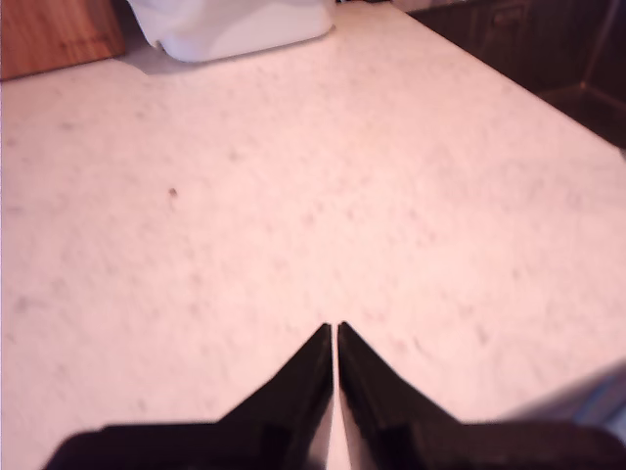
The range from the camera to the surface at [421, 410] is 8 centimetres.
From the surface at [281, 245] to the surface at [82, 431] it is 15 centimetres.
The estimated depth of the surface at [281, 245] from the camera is 30 centimetres.
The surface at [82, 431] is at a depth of 21 centimetres.
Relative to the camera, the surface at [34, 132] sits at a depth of 42 centimetres.
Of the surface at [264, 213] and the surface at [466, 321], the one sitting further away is the surface at [264, 213].
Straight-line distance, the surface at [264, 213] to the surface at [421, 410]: 25 centimetres.
